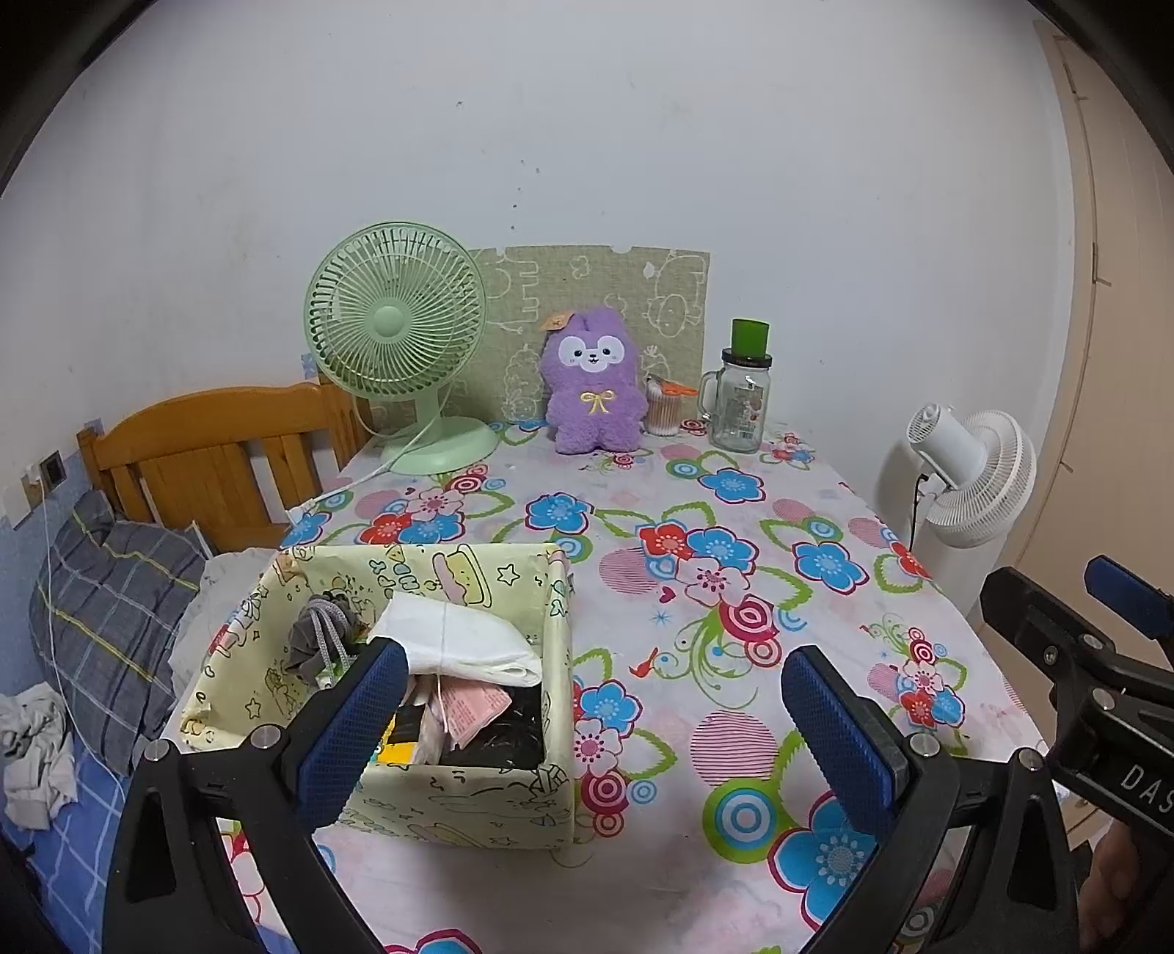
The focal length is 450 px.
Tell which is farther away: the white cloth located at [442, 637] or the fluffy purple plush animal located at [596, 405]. The fluffy purple plush animal.
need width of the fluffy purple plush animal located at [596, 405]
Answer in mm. 123 mm.
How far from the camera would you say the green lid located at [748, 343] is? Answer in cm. 56.2 cm.
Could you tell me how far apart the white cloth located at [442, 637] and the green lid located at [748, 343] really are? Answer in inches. 21.2 in.
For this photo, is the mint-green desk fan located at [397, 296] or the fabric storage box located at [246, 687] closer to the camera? The fabric storage box.
